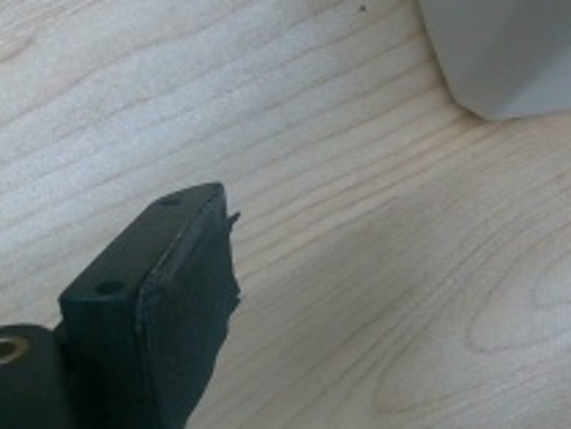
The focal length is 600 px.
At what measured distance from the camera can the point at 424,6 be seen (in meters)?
0.166

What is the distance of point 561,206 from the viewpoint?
0.527 feet

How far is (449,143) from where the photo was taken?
0.165m

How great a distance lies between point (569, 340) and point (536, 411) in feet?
0.072

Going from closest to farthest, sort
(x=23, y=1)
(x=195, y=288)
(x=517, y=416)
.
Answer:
(x=195, y=288) < (x=517, y=416) < (x=23, y=1)

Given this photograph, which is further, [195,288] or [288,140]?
[288,140]

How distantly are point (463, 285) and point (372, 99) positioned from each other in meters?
0.058

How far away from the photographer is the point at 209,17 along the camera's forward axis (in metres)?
0.172

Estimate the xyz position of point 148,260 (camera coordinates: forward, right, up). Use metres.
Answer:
(0.085, -0.018, -0.006)

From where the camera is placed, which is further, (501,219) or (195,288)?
(501,219)

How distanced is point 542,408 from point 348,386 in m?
0.054

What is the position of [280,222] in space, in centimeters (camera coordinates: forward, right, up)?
(16.3, -0.1, -0.2)

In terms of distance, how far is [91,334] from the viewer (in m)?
0.077

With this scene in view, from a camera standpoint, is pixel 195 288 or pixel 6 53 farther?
pixel 6 53

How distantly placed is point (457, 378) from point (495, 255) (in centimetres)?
3.6

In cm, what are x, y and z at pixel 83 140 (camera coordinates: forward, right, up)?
(16.8, -5.2, 1.9)

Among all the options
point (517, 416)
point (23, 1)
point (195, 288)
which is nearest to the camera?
point (195, 288)

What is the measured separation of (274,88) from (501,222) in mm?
74

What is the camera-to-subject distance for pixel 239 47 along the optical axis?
0.171 m

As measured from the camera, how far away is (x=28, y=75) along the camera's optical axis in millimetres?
172

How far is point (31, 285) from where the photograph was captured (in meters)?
0.164

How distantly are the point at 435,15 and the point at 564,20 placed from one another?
0.054 m

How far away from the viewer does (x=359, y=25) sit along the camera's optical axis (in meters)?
0.170
